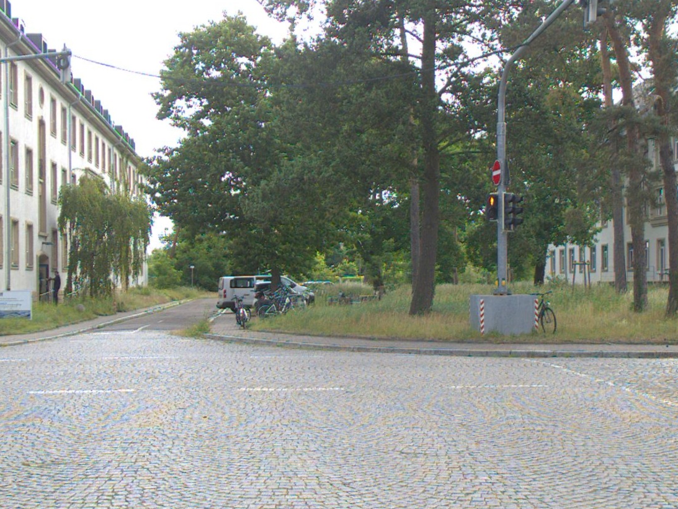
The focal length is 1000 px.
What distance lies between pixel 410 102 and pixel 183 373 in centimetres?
1510

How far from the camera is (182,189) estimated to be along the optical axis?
43.6 meters

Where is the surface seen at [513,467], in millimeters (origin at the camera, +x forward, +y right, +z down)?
(8199, 1430, 1667)

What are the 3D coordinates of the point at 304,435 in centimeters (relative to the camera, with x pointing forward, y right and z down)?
(988, -34, 171)

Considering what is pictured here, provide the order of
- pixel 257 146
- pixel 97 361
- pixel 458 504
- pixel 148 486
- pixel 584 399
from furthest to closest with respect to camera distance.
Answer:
1. pixel 257 146
2. pixel 97 361
3. pixel 584 399
4. pixel 148 486
5. pixel 458 504

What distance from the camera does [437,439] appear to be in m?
9.73

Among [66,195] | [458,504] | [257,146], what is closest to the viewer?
[458,504]

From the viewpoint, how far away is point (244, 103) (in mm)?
43078

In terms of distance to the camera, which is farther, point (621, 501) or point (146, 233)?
point (146, 233)

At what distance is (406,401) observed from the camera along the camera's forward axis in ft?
41.8

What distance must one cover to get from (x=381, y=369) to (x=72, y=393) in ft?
17.5

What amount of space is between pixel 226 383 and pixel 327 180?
42.6 ft

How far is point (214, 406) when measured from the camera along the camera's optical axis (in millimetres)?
12315

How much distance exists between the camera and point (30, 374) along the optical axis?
16.5m

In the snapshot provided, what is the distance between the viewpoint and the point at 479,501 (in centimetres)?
688

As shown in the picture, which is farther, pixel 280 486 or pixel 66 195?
pixel 66 195

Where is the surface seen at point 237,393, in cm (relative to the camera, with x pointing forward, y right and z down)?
(1366, -139, 180)

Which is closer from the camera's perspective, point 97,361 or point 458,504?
point 458,504

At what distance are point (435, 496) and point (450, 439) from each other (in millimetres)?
2707

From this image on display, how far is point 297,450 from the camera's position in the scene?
9.04 metres

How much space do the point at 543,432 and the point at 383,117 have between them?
72.6 feet

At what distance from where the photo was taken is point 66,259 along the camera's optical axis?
57.9 metres

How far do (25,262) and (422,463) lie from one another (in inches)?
1657
